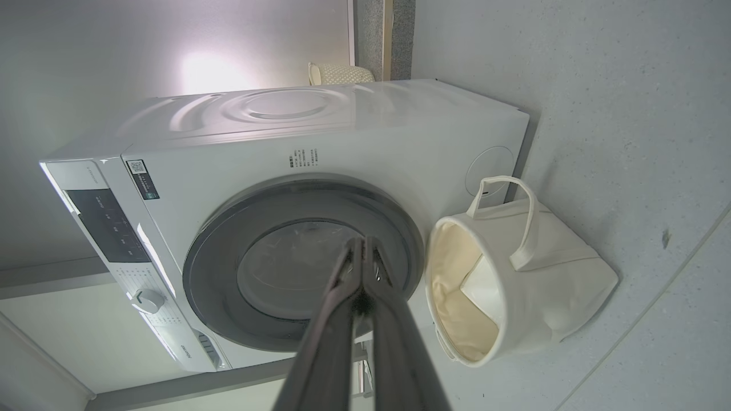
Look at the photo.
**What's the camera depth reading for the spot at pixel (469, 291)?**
26.6 inches

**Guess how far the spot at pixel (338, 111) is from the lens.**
21.9 inches

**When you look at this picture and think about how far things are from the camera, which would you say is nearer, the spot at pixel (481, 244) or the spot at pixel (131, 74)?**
the spot at pixel (481, 244)

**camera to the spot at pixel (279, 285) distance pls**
24.8 inches

